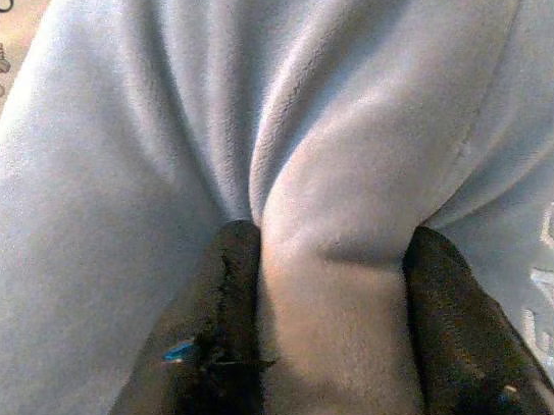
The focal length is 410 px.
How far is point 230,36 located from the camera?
90mm

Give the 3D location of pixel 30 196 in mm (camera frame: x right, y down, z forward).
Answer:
(-57, -3, 98)

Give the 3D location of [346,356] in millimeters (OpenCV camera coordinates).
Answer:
(11, 25, 67)

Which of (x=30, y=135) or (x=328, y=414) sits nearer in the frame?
(x=328, y=414)

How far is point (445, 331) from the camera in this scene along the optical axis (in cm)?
6.5

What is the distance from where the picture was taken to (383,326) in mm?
71

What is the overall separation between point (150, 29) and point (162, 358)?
0.076 metres

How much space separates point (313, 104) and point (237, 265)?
0.117ft

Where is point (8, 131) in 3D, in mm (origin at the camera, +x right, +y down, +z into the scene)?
(-68, -19, 108)

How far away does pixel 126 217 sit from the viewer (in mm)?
98

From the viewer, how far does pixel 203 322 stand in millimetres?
64

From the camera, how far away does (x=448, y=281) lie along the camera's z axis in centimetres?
7.1

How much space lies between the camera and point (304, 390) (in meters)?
0.066

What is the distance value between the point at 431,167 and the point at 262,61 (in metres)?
0.042

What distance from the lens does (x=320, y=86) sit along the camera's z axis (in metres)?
0.083

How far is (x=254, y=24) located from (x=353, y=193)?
0.138ft

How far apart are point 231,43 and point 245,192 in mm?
34

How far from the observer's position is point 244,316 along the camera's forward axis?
71 millimetres

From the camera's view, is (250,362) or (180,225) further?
(180,225)

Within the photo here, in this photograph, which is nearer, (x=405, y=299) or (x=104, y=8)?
(x=405, y=299)

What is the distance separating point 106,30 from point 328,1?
0.189 feet
